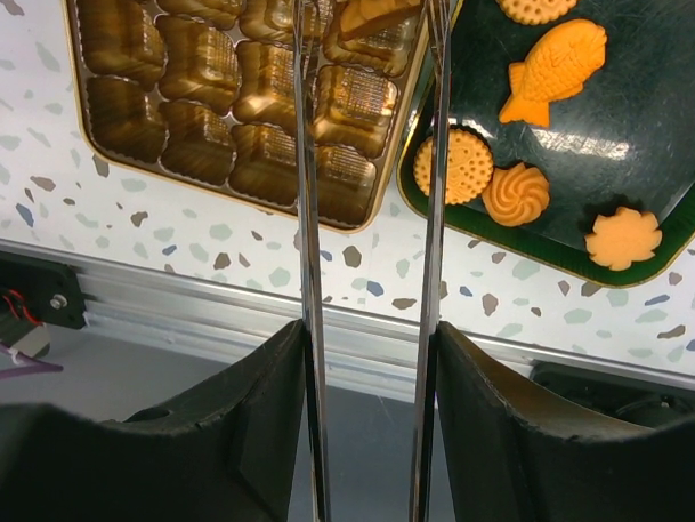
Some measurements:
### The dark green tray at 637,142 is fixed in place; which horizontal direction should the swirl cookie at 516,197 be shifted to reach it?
right

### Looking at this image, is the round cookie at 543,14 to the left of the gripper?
no

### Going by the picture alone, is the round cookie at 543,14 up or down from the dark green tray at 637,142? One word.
up

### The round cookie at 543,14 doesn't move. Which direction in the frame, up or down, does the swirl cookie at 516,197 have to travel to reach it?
up

